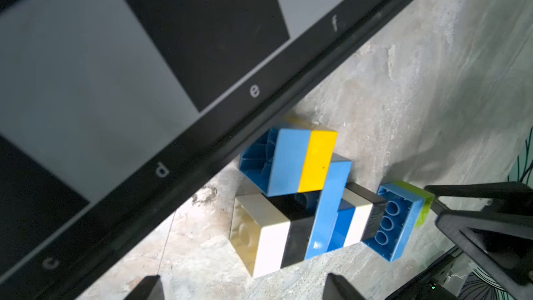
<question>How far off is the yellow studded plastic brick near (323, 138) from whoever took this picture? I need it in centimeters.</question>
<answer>11.3 centimeters</answer>
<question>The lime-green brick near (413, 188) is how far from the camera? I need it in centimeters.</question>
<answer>20.9 centimeters</answer>
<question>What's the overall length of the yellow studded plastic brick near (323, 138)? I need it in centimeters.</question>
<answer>3.2 centimeters</answer>
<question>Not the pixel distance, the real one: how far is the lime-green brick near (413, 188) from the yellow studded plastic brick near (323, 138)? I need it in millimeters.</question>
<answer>159 millimeters</answer>
